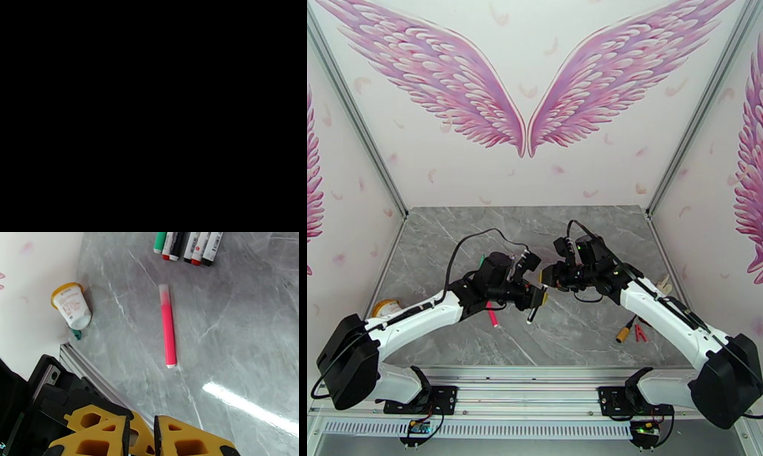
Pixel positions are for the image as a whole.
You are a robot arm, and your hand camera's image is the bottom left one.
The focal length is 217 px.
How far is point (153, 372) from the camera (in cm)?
37.2
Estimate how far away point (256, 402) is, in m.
0.225
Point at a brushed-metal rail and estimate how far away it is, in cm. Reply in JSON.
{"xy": [89, 373], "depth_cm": 56.7}
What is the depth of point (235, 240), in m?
0.252
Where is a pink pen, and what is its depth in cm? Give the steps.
Pixel: (167, 324)
Edges: (164, 284), (171, 367)
Size in pixels = sqrt((171 - 164)^2 + (367 - 284)^2) = 83 px
Actual size: about 13.1 cm
Distance = focal length * actual size / size in pixels = 217 * 13.1 / 83 = 34.2 cm
